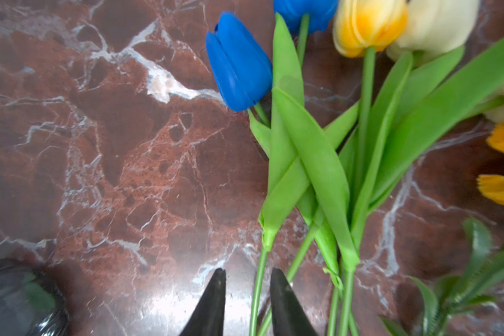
Input: What direction should the gripper shift laterally to get farther from the white tulip at (x=442, y=21)?
Output: Left.
Input: is the blue tulip at (x=240, y=63) close enough for the fingertips if they can only reach 9.8 inches?
Output: Yes.
Input: To get the yellow tulip at (x=371, y=22) to the horizontal middle of the wrist-camera image, which way does it need to be moved sideways?
Output: Left.
Input: Down or up — which way should the gripper shift in the frame to retreat from the white tulip at (x=442, y=21)?
Output: Down.
